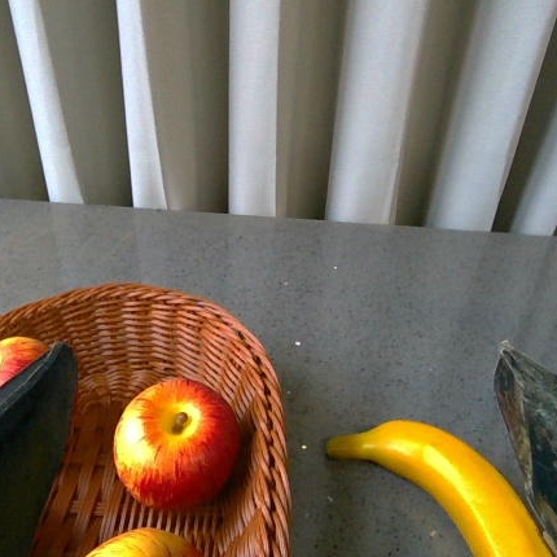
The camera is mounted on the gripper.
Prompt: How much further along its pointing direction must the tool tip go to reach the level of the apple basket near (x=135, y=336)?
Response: 24.9 centimeters

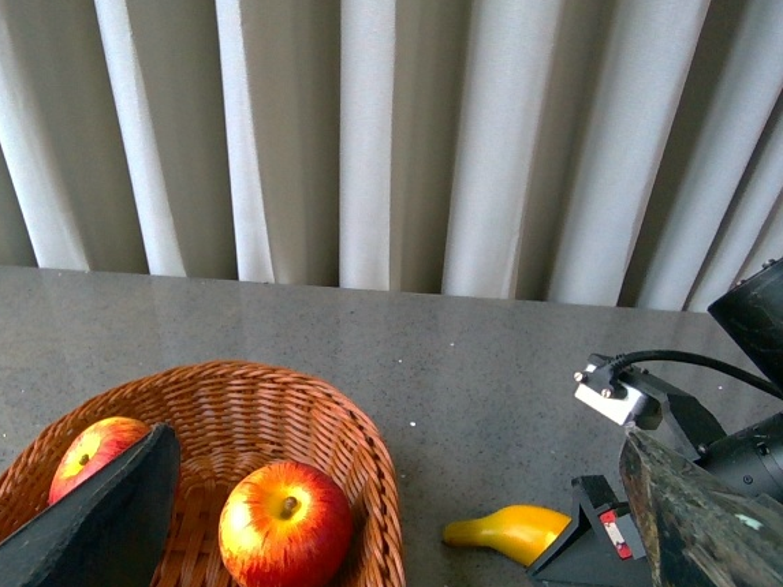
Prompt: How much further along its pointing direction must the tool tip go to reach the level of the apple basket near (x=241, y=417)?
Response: 24.9 centimeters

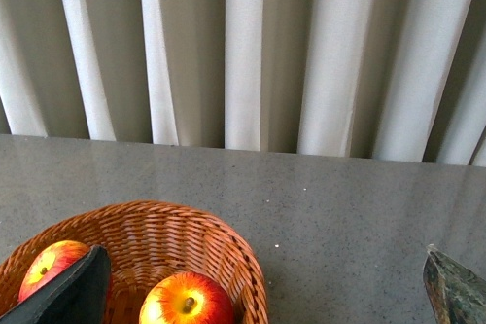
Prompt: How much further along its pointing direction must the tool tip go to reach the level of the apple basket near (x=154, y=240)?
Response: 25.0 centimeters

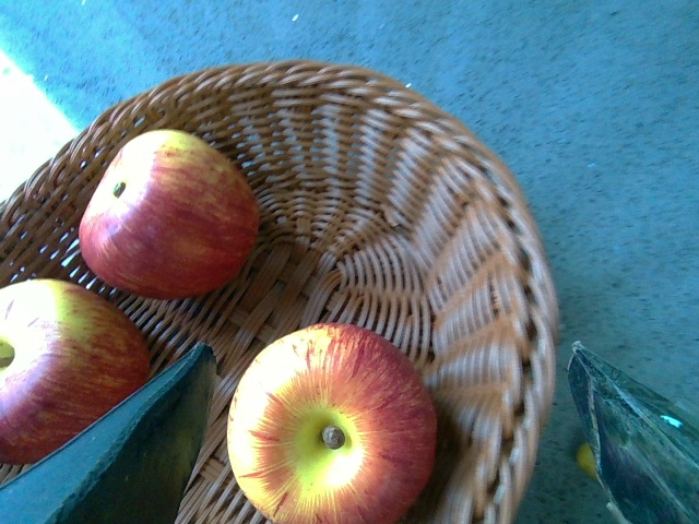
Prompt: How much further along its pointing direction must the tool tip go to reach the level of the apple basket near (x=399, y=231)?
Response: 13.8 centimeters

